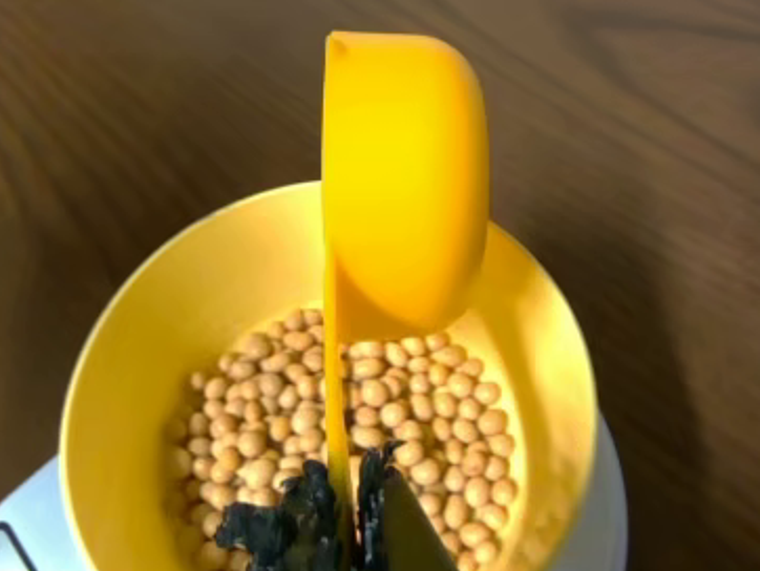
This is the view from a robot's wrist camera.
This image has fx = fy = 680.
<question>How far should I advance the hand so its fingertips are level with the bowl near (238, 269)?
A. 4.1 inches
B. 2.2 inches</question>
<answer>A. 4.1 inches</answer>
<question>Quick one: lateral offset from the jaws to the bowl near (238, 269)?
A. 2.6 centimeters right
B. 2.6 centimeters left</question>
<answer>B. 2.6 centimeters left</answer>
